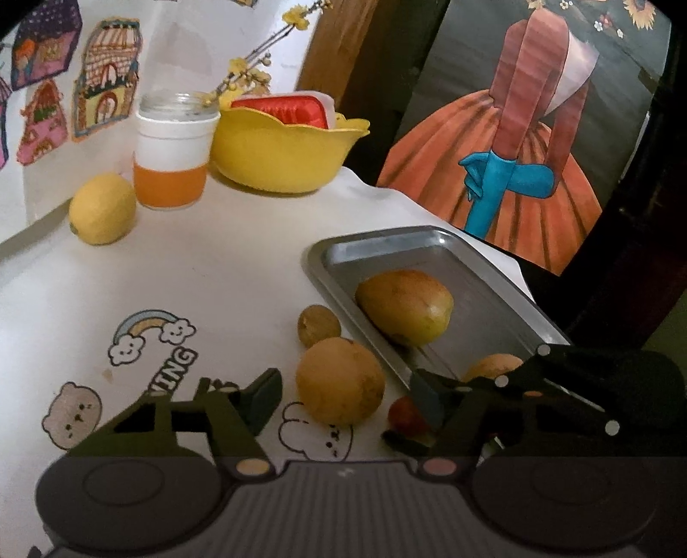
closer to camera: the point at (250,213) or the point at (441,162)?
point at (250,213)
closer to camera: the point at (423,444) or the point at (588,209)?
point at (423,444)
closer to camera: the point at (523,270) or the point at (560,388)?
point at (560,388)
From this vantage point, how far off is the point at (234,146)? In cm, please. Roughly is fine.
29
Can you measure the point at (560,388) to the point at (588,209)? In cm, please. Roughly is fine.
80
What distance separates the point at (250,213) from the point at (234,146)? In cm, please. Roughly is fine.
7
